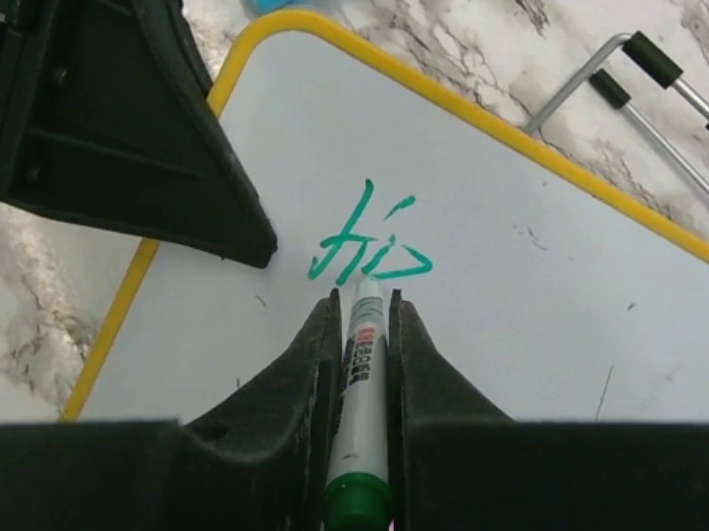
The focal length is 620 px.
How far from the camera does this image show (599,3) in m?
0.370

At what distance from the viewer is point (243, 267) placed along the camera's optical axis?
0.696 ft

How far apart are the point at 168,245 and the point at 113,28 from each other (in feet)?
0.235

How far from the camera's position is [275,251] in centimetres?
20.6

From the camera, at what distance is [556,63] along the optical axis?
1.182 ft

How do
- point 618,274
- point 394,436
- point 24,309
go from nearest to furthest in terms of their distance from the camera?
point 394,436, point 618,274, point 24,309

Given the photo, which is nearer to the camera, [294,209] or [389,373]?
[389,373]

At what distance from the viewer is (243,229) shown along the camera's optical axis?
0.199 meters

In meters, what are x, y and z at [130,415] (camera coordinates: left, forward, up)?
(0.082, 0.235, -0.055)

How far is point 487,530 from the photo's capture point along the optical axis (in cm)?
3.5

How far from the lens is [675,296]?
0.212m

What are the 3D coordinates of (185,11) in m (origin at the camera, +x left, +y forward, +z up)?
(0.092, 0.336, 0.140)

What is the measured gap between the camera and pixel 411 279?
212 mm

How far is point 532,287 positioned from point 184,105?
0.417 feet

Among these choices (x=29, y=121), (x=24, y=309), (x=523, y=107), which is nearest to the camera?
(x=29, y=121)

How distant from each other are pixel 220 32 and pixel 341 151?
0.606 feet

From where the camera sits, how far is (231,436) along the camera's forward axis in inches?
3.03

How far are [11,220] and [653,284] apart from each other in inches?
11.56

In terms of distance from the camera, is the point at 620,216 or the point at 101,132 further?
the point at 620,216

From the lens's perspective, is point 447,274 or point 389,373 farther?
point 447,274

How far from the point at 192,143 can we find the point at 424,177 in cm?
7.2

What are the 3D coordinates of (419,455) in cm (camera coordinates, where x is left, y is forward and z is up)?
(-0.4, 4.1, -1.2)

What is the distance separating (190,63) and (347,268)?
0.082m
